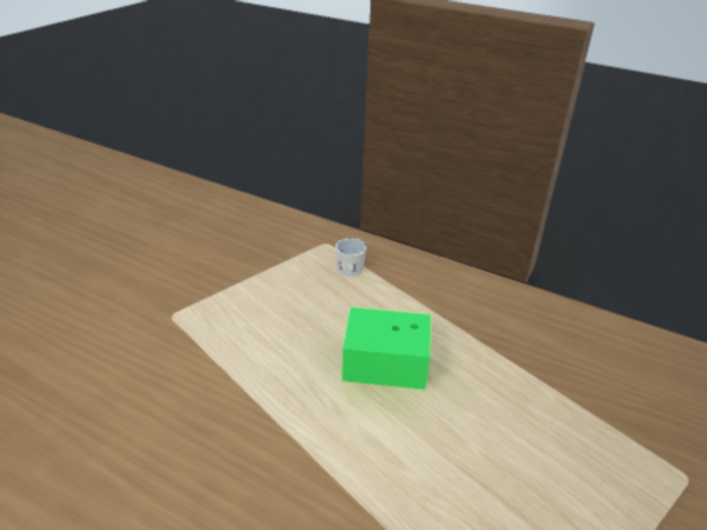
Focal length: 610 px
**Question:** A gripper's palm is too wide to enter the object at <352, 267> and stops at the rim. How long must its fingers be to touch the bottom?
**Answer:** Approx. 0.9 inches

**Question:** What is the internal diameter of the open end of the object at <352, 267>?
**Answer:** Approx. 1.3 inches

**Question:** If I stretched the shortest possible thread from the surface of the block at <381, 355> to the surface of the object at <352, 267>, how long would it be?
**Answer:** Approx. 4.0 inches

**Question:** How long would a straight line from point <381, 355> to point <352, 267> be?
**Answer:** Approx. 6.7 inches

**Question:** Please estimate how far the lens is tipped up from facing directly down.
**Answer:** Approx. 55°

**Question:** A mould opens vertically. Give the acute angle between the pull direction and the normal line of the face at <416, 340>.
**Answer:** Approx. 0°

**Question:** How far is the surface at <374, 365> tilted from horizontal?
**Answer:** Approx. 90°

